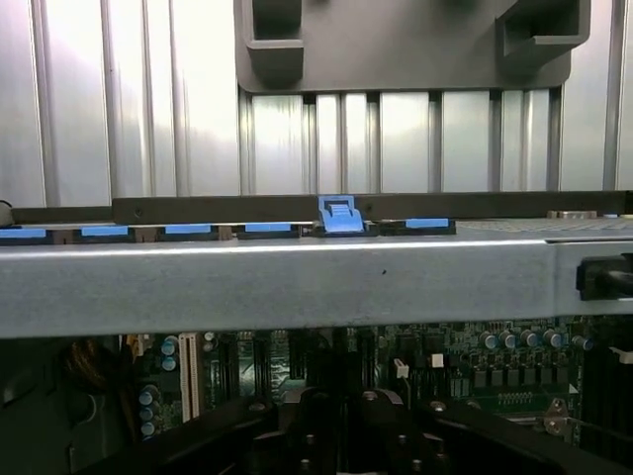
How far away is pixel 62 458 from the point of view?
170 mm

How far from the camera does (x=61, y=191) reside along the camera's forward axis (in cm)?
23.6

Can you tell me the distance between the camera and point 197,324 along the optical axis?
0.078 m

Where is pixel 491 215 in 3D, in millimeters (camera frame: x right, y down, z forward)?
(106, -16, 235)

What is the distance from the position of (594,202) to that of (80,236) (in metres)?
0.271

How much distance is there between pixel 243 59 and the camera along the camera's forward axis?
0.235 m

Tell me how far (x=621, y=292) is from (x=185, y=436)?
10.0 cm

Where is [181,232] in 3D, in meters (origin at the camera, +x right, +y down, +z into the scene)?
(-0.033, -0.003, 0.096)

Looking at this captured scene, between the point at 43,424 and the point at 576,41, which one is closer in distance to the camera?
the point at 43,424

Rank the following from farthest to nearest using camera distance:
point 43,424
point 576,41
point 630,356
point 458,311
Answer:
point 630,356 > point 576,41 > point 43,424 > point 458,311

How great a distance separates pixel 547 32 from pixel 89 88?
27.4cm

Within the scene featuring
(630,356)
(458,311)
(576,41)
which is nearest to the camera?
(458,311)

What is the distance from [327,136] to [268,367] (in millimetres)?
147

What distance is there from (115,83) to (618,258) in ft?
0.856

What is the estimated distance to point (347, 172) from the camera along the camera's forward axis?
246 mm

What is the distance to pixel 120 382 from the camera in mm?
173

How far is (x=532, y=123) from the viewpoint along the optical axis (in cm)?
25.2

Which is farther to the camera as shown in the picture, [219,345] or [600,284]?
[219,345]

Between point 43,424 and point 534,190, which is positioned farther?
point 534,190

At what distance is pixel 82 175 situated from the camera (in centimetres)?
23.7

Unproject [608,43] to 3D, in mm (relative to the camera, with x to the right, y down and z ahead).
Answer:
(190, -129, 249)

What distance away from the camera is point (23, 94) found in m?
0.231
